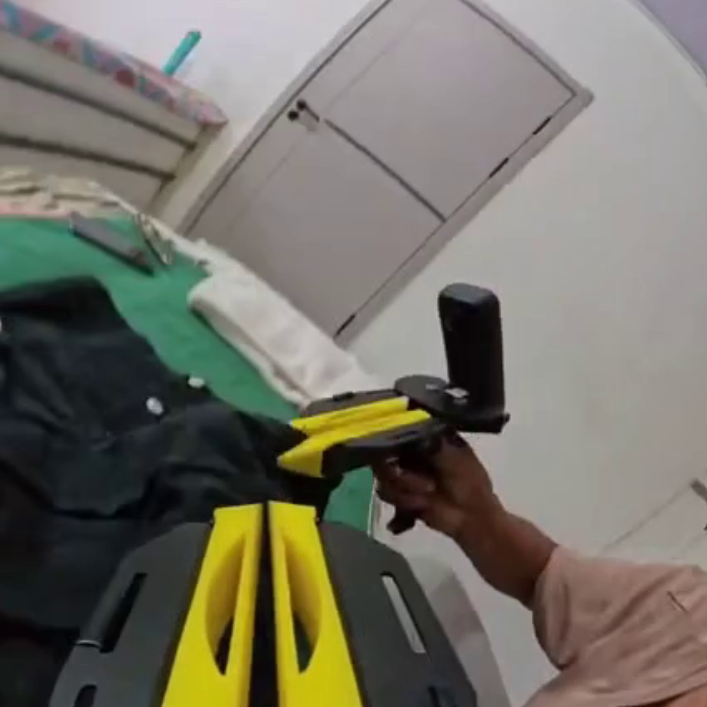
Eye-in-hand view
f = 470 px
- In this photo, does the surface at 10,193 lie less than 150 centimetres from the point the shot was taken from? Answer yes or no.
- Yes.
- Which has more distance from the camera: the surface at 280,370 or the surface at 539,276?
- The surface at 539,276.
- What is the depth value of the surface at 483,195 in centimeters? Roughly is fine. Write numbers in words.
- Two hundred sixty-seven centimetres.
